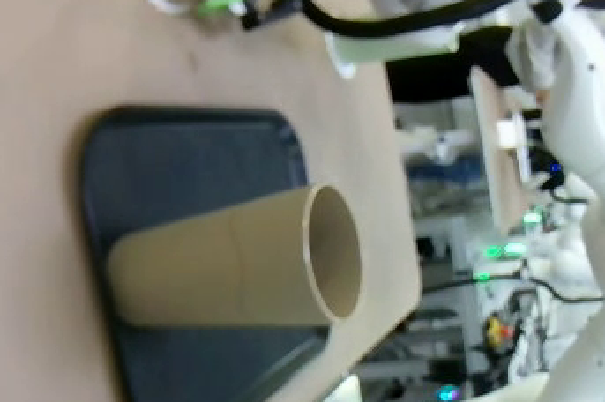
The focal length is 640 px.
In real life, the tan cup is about seventeen centimetres long.
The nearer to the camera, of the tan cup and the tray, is the tan cup.
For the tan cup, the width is seven centimetres.
